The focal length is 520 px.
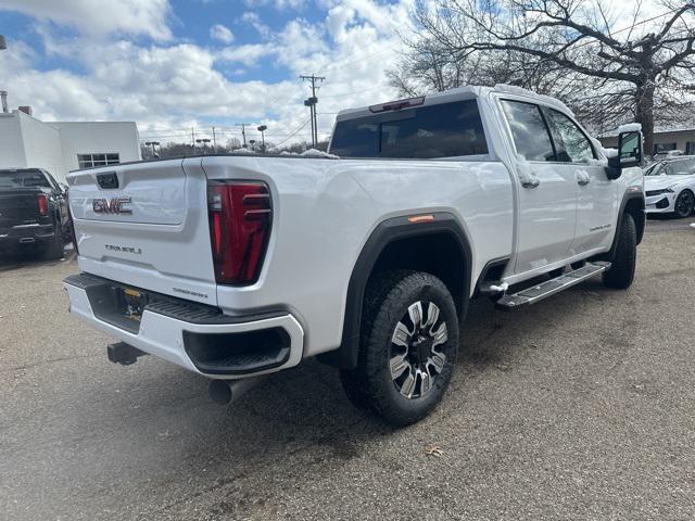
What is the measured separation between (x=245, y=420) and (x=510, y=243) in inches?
86.5

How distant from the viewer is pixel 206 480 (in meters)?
2.63

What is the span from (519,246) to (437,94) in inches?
54.2

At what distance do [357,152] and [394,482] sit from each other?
3.05 metres

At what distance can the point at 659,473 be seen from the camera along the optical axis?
255cm

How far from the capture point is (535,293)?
13.4 ft

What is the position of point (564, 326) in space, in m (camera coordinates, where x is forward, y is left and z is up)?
(4.89, -2.05, -0.62)

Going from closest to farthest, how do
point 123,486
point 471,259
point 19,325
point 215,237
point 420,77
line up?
point 215,237
point 123,486
point 471,259
point 19,325
point 420,77

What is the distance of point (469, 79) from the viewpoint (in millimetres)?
24250

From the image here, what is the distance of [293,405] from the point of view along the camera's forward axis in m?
3.41

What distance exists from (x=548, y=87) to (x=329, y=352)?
24.0 m

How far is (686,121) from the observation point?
23.1 meters

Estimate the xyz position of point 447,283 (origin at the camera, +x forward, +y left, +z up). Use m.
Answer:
(3.44, -0.67, -0.16)

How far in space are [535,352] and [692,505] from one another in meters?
1.96

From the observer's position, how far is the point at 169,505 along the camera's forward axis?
2449mm

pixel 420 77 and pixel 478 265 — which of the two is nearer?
pixel 478 265

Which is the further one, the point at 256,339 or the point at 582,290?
the point at 582,290

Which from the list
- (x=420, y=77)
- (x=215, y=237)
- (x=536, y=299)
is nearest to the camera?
(x=215, y=237)

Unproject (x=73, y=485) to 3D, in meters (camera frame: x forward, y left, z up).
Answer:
(2.62, 1.39, -1.14)

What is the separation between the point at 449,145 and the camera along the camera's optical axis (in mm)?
4078

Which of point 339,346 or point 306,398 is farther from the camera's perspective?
point 306,398

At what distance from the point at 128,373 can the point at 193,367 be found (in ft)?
6.97

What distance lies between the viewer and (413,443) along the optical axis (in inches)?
114
